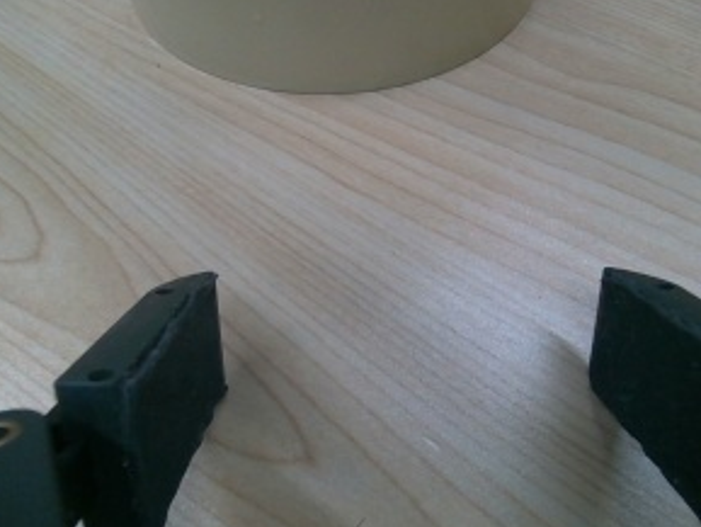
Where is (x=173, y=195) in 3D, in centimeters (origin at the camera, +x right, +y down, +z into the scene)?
(-4.2, -1.6, 12.5)

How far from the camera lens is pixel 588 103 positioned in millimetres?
138

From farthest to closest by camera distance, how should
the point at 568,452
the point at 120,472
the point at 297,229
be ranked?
the point at 297,229, the point at 568,452, the point at 120,472

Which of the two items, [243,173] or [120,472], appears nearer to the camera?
[120,472]

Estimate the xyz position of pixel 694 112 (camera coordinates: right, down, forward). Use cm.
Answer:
(9.1, -4.0, 13.6)

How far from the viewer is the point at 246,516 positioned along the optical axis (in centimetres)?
9.1

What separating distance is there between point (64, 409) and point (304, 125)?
96 millimetres

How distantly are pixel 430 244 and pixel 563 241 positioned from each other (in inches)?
1.18

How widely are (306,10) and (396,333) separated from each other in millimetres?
75

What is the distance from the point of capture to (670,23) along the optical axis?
6.05 inches

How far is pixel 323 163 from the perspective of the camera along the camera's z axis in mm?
129

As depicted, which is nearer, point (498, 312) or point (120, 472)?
point (120, 472)

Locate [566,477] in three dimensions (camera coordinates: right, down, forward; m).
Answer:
(0.039, 0.038, 0.093)

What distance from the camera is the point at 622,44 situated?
0.149m

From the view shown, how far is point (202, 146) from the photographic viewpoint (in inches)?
5.22

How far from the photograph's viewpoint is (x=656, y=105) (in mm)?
137

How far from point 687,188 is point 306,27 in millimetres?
98

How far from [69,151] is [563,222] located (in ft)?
0.398

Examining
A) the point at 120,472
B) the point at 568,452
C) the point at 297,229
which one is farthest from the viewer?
the point at 297,229

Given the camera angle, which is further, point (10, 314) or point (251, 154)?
point (251, 154)

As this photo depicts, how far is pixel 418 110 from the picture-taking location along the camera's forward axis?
5.42 inches

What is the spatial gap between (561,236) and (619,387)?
44 millimetres

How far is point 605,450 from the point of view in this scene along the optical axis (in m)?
0.095
